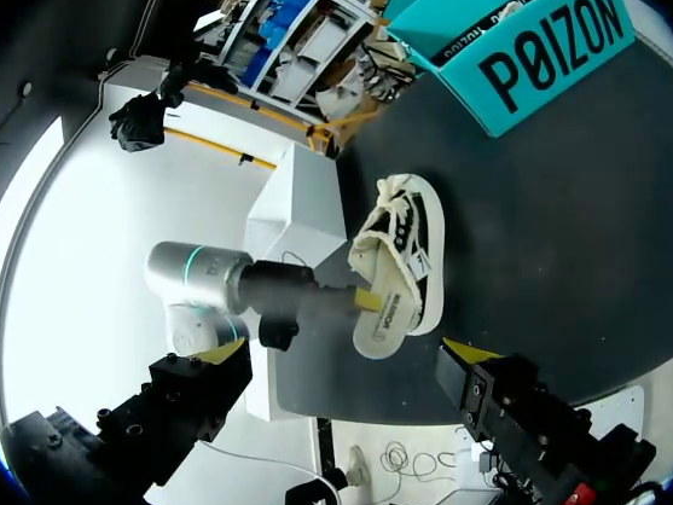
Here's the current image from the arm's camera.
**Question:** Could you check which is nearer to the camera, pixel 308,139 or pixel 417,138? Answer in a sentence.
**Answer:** Depth-wise, of pixel 308,139 and pixel 417,138, the nearer is pixel 417,138.

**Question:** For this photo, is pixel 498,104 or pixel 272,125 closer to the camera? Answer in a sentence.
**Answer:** Measured from the camera, the closer of pixel 498,104 and pixel 272,125 is pixel 498,104.

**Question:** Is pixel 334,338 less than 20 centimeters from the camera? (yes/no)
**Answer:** no

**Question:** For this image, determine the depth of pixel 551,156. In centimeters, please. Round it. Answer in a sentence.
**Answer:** From where the picture was taken, pixel 551,156 is about 23 centimeters away.

